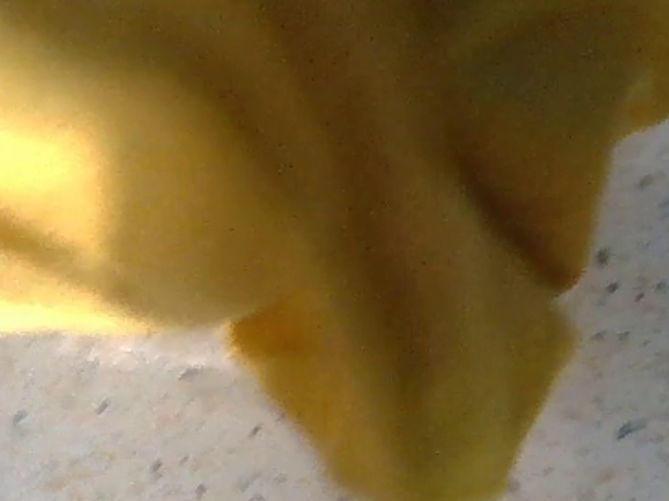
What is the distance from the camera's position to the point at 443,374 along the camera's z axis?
0.099 metres

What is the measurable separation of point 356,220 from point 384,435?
33 mm

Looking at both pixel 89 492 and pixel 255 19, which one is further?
pixel 89 492

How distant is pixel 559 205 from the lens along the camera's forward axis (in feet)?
0.305

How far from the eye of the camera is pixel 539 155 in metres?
0.091

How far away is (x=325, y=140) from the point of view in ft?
0.305

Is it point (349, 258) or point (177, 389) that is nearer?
point (349, 258)

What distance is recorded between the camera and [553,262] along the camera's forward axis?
3.81 inches

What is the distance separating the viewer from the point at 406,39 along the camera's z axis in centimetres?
9.0

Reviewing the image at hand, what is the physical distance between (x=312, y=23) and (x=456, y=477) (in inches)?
2.68

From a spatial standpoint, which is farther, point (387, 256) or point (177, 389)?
point (177, 389)

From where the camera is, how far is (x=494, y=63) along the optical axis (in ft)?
0.296

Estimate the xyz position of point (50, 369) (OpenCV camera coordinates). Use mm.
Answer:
(-46, 20, 123)

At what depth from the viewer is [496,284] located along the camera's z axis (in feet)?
0.318

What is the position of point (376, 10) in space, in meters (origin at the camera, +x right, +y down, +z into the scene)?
(0.005, -0.029, 0.089)

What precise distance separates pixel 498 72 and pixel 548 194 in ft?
0.055

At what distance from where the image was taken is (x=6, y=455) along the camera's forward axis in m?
0.131

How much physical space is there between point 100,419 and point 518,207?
0.078 metres

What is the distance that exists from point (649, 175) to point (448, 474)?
0.172ft

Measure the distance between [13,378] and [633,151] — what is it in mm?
104

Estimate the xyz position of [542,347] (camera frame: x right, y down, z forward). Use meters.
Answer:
(0.030, 0.014, 0.102)
